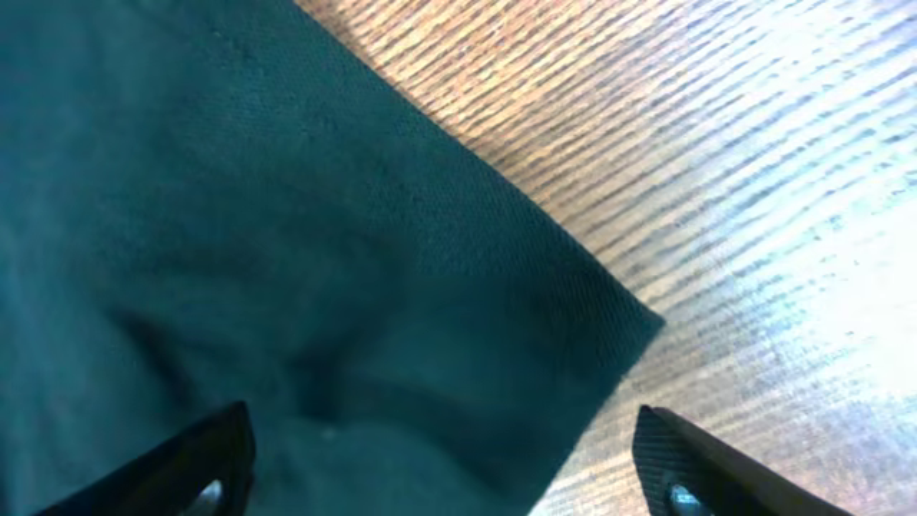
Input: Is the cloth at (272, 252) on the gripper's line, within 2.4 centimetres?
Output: no
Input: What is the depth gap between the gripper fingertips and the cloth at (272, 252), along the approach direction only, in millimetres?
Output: 26 millimetres
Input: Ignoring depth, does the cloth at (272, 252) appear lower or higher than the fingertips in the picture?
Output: higher
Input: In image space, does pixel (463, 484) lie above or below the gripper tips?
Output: below
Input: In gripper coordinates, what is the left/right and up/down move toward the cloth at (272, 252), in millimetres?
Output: left by 42 millimetres / up by 27 millimetres
